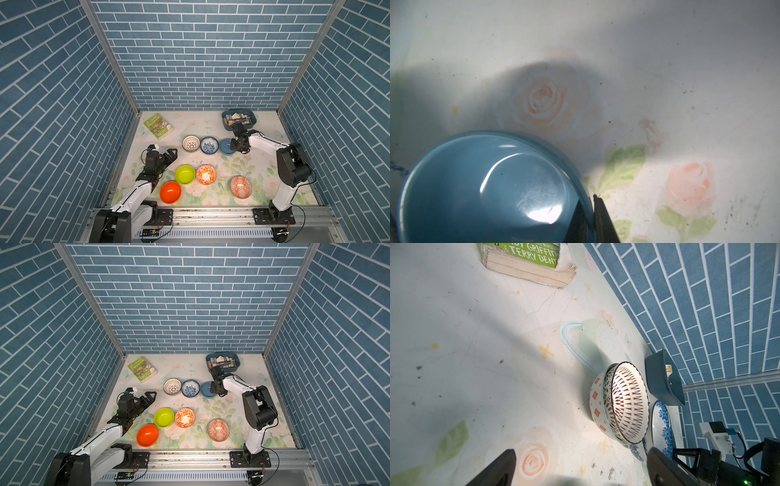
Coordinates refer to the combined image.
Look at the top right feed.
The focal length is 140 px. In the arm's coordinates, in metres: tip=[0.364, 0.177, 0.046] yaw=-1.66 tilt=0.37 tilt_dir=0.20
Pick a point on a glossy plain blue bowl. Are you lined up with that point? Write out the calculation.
Glossy plain blue bowl: pixel (485, 189)
Where the gripper would land: (586, 202)
Error right in the picture: about -0.087 m
Error up in the picture: about -0.004 m
Picture right, in the arm's axes = (cos(yaw), sin(yaw)) = (cos(-1.66), sin(-1.66)) = (-0.089, -0.996)
Picture up, in the arm's axes = (-sin(yaw), cos(yaw)) = (0.996, -0.089)
Move = error right * picture right + error up * picture up = -0.087 * (-0.089, -0.996) + (-0.004) * (0.996, -0.089) = (0.004, 0.087) m
New position = tip + move = (0.364, 0.177) + (0.004, 0.087) = (0.368, 0.264) m
Distance to move = sqrt(0.004^2 + 0.087^2) = 0.087 m
Lined up (within 0.02 m)? 0.087 >= 0.02, so no
